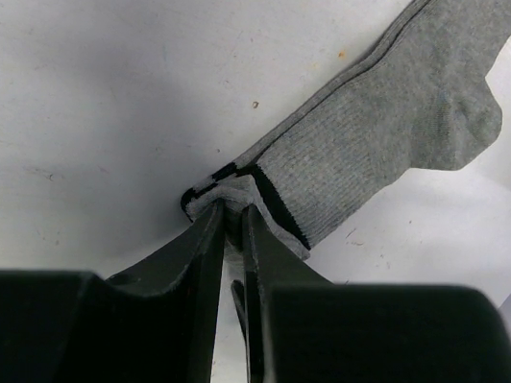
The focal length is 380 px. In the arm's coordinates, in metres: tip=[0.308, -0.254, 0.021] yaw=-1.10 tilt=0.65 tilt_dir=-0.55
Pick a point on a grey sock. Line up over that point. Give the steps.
Grey sock: pixel (416, 106)
Spot straight below the gripper: (229, 206)
Offset right in the image ≈ 0.107 m
Offset up in the image ≈ 0.021 m
Image right, in the arm's axes = (cos(yaw), sin(yaw)) = (cos(-1.10), sin(-1.10)) = (0.454, -0.891)
Image up, in the arm's axes = (-sin(yaw), cos(yaw)) = (0.891, 0.454)
Move = offset right × image right + offset up × image up = 0.107 × (0.454, -0.891) + 0.021 × (0.891, 0.454) = (0.067, -0.086) m
New position = tip + move = (0.308, -0.254) + (0.067, -0.086) = (0.375, -0.340) m
Distance to move = √(0.067² + (-0.086)²) = 0.109 m
Lined up to begin with (within 0.02 m)? 0.109 ≥ 0.02, so no
